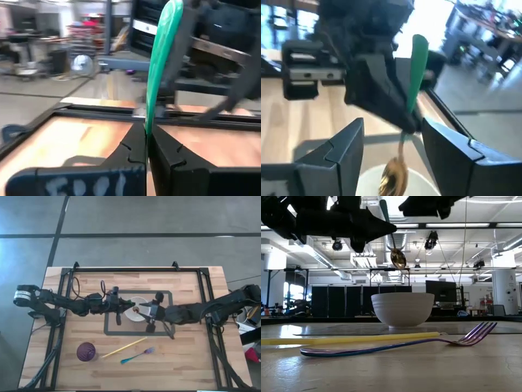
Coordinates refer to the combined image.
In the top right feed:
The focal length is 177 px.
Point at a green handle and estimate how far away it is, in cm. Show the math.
Pixel: (417, 71)
Endpoints: (414, 108), (421, 35)
Size in pixels = √((421 − 414)² + (108 − 35)²) = 73 px
Actual size ≈ 5.7 cm
Depth = focal length × actual size / size in pixels = 177 × 5.7 / 73 = 13.8 cm
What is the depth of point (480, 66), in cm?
340.3
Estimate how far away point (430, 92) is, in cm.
63.6
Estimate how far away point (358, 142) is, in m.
0.085
